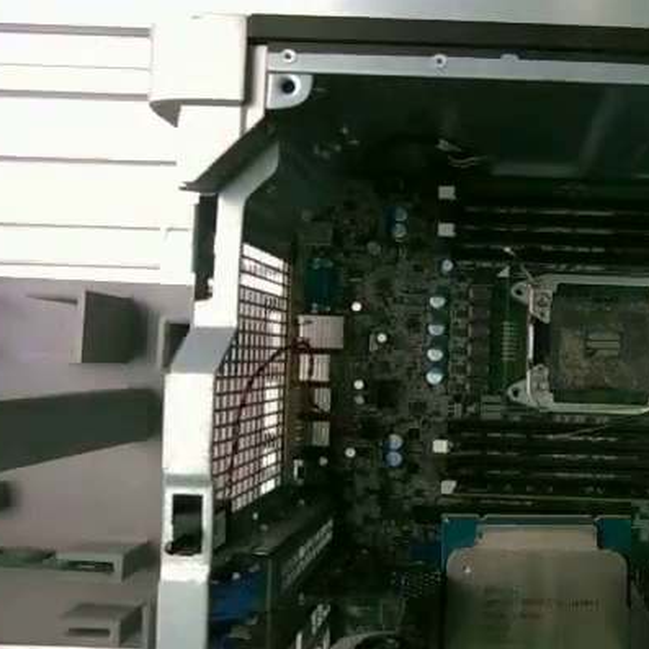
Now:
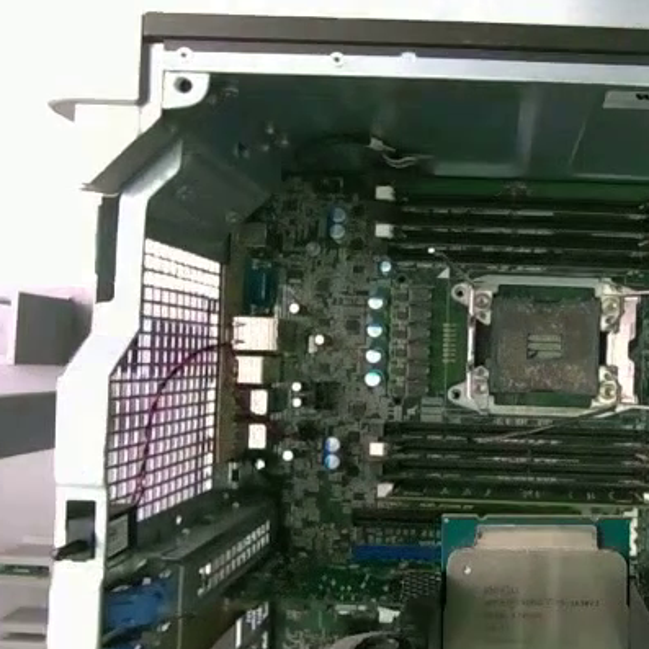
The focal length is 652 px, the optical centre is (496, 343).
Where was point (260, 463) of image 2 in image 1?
[323, 460]
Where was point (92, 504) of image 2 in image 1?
[199, 498]
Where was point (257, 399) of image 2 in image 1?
[320, 397]
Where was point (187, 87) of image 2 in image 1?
[290, 88]
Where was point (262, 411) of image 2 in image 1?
[326, 408]
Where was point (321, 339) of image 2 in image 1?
[383, 337]
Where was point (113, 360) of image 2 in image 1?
[218, 357]
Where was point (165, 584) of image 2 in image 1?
[255, 579]
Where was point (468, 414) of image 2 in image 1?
[528, 412]
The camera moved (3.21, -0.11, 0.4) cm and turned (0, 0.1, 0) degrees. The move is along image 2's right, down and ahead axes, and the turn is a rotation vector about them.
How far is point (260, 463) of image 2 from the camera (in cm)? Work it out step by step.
In image 1: (323, 460)
Lens distortion: small
With the camera's turn undone = (323, 460) rotated by (0, -0.1, 0) degrees = (322, 460)
Shift in x = 322 - 260 = 62 px
Pixels from centre = 322 - 496 = -174 px
Depth = (focal length * move right - pixels from centre * move ahead) / shift = (652 * 3.21 - (-174) * 0.4) / 62 = (2092.92 - (-69.6)) / 62 = 2162.52 / 62 = 34.9 cm
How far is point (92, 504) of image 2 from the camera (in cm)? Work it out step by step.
In image 1: (199, 498)
Lens distortion: small
With the camera's turn undone = (199, 498) rotated by (0, -0.1, 0) degrees = (198, 498)
Shift in x = 198 - 92 = 106 px
Pixels from centre = 198 - 496 = -298 px
Depth = (focal length * move right - pixels from centre * move ahead) / shift = (652 * 3.21 - (-298) * 0.4) / 106 = (2092.92 - (-119.2)) / 106 = 2212.12 / 106 = 20.9 cm
